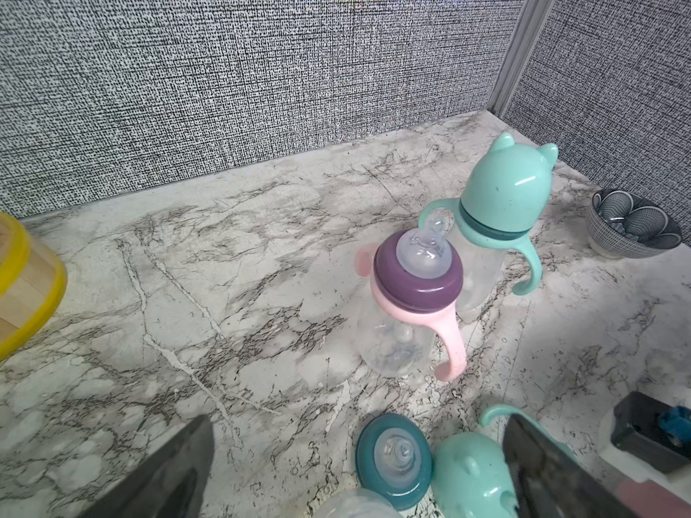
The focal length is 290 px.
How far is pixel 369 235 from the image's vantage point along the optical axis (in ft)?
1.322

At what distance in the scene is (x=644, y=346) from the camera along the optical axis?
331mm

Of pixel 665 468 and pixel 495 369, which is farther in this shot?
pixel 495 369

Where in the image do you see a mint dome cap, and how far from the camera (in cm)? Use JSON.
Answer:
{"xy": [471, 475], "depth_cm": 20.5}

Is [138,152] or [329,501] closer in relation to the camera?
[329,501]

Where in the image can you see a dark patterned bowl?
[632, 229]

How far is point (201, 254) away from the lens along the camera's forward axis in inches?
14.30

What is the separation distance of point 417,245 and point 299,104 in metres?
0.401

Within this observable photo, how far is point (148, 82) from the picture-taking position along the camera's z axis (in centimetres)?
38.7

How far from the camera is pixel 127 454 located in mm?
239

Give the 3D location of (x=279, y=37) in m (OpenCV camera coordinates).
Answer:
(-0.095, -0.301, 0.427)

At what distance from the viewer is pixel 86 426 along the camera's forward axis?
250 millimetres

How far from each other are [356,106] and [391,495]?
0.546 m

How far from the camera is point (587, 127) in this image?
573 mm

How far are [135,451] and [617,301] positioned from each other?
1.804 ft

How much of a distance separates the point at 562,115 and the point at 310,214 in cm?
59.0

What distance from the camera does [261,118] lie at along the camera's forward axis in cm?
47.8

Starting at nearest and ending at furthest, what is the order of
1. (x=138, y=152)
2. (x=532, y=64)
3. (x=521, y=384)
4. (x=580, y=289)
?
(x=521, y=384) → (x=580, y=289) → (x=138, y=152) → (x=532, y=64)

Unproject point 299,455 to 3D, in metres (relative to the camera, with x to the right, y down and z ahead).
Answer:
(-0.039, 0.158, 0.246)
